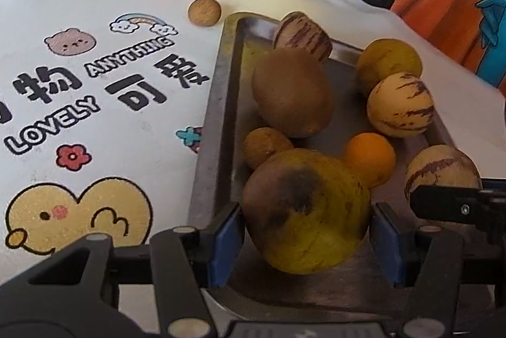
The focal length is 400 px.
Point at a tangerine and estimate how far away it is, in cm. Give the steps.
Pixel: (370, 156)
Opposite edges: (354, 137), (389, 178)
Span in the image = sqrt((389 - 354)^2 + (178 - 137)^2) = 54 px
Physical span: about 3.3 cm
Depth = focal length * physical span / span in the image = 400 * 3.3 / 54 = 24.4 cm
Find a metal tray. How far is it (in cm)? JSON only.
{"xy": [355, 290], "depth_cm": 18.6}
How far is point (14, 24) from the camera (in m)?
0.23
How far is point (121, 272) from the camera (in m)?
0.09
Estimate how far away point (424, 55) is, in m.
0.55
